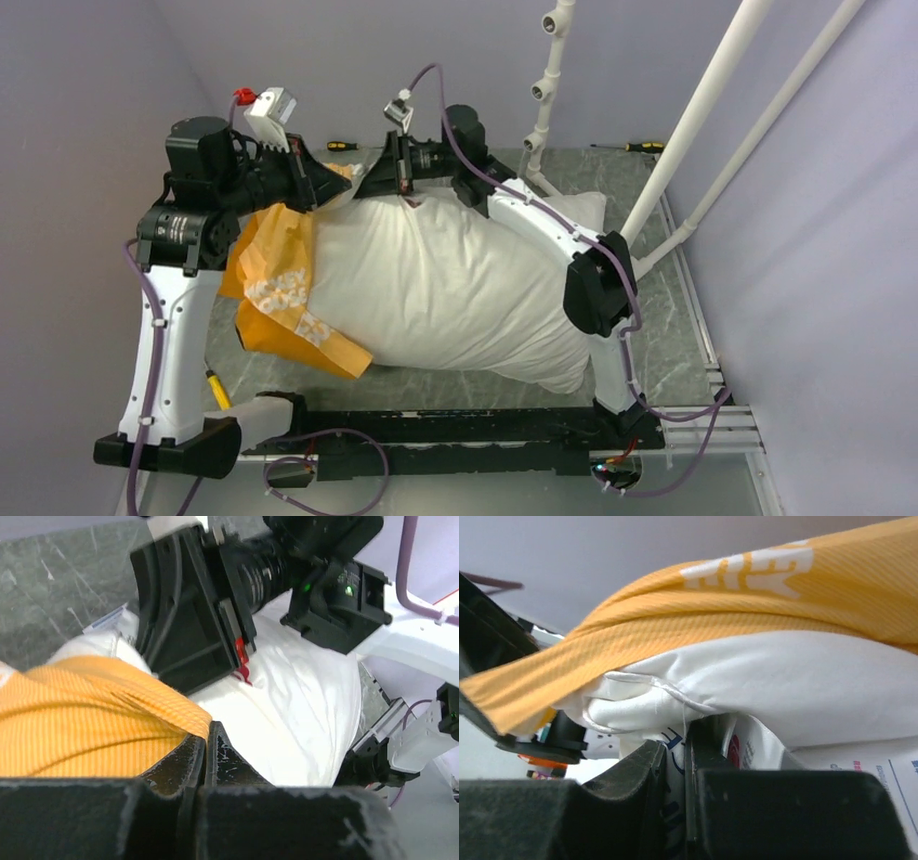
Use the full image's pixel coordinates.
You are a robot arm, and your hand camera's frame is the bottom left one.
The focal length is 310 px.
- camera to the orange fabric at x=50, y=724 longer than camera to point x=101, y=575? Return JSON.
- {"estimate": false}
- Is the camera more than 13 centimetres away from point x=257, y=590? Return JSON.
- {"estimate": true}
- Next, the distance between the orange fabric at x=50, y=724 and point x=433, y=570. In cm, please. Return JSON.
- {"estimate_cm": 81.6}
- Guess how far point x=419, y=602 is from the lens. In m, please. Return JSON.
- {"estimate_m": 0.289}
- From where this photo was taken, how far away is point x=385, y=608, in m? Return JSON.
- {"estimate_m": 0.271}
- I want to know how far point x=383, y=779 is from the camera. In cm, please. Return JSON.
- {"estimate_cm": 62.3}
